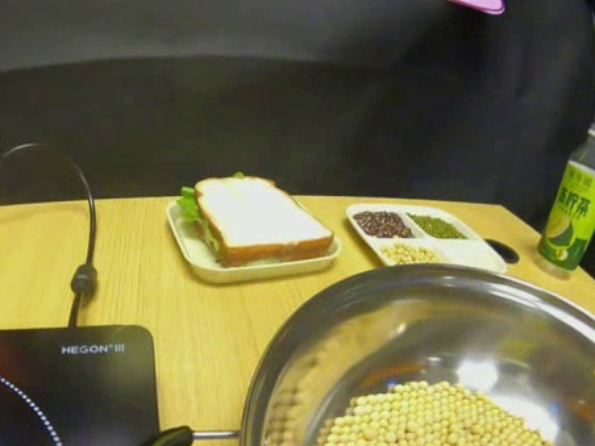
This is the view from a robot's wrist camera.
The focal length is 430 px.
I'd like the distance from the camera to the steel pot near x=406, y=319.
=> ~10.0 inches
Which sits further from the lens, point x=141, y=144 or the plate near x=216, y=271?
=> point x=141, y=144
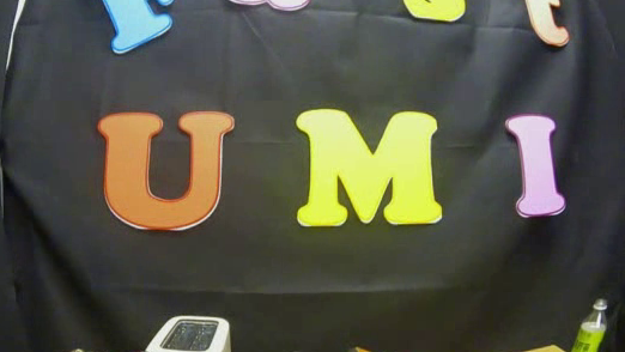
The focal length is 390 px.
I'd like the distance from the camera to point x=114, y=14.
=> ~32.7 inches
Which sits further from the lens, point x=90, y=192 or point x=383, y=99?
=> point x=383, y=99
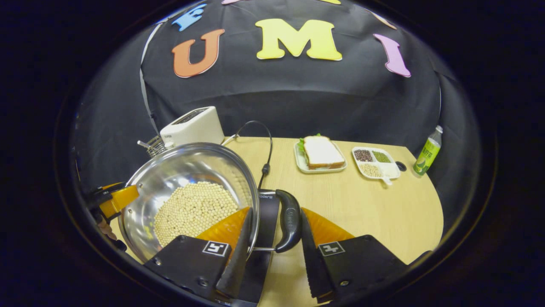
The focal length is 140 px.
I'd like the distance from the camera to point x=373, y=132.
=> ~21.9 inches
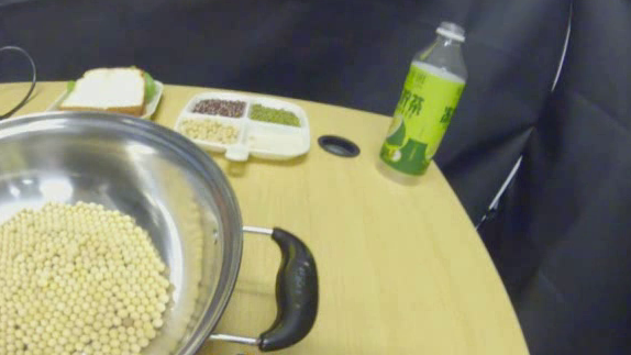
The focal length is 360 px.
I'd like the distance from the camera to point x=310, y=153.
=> ~16.5 inches
